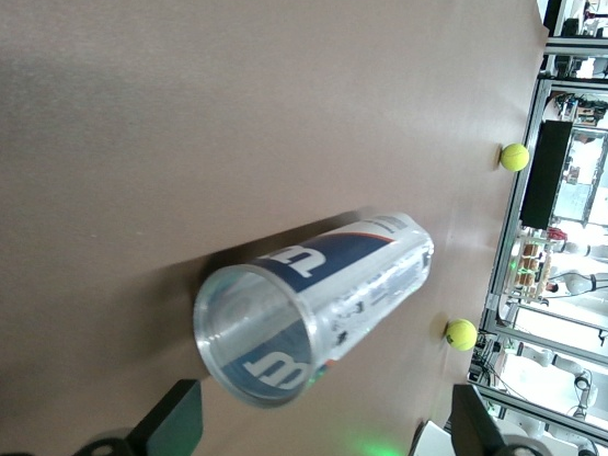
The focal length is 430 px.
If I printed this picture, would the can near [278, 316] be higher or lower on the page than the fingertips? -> higher
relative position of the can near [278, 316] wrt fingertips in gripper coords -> left 0.030 meters; up 0.020 meters; forward 0.064 meters
